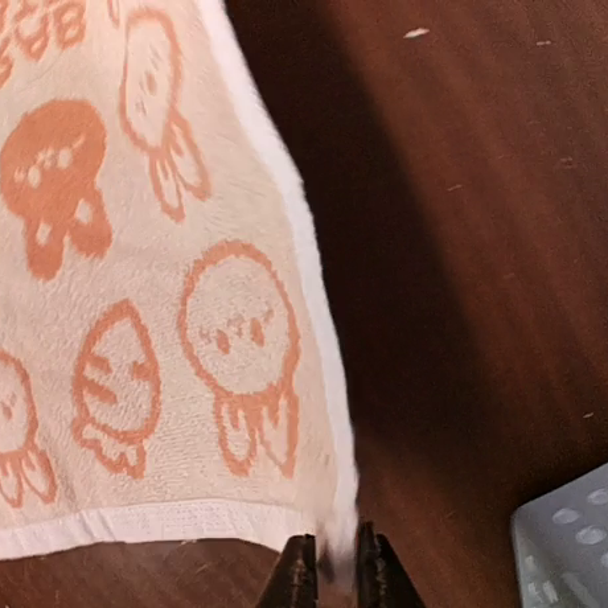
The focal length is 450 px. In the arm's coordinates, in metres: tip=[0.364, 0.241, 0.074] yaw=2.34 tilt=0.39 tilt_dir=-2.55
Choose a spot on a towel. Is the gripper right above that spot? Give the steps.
Towel: at (122, 376)
Spot straight below the gripper: (325, 467)
Gap right in the picture ≈ -0.068 m
Gap up in the picture ≈ 0.034 m
Picture right, in the arm's axes = (cos(yaw), sin(yaw)) = (cos(2.34), sin(2.34)) = (-0.696, 0.718)
Picture up, in the arm's axes = (-sin(yaw), cos(yaw)) = (-0.718, -0.696)
Move = gap right · picture right + gap up · picture up = -0.068 · (-0.696, 0.718) + 0.034 · (-0.718, -0.696) = (0.023, -0.072) m
Target = tip + move = (0.364, 0.241) + (0.023, -0.072) = (0.387, 0.169) m
Distance to move = √(0.023² + (-0.072)²) = 0.076 m
Lined up (within 0.02 m)? 0.076 ≥ 0.02, so no
